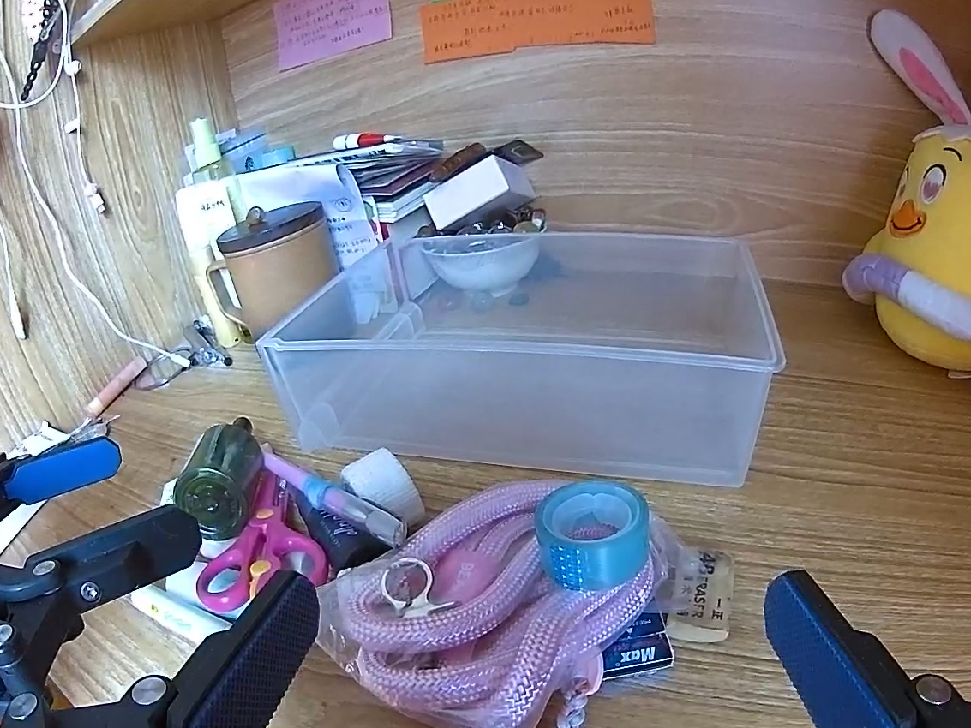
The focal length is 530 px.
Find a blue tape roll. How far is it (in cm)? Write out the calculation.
Pixel: (581, 565)
Opposite edges: (536, 535), (649, 535)
Apparent size = 649 − 536 = 113 px
Real size ≈ 3.6 cm
Depth = focal length × real size ÷ apparent size = 530 × 3.6 ÷ 113 = 16.9 cm
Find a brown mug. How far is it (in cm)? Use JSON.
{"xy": [276, 256], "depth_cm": 33.3}
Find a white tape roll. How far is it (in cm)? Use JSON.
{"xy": [376, 476], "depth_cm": 22.4}
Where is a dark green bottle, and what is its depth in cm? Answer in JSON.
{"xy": [214, 488], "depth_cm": 21.4}
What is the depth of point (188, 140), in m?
0.41
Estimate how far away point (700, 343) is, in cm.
35.3
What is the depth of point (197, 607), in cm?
19.8
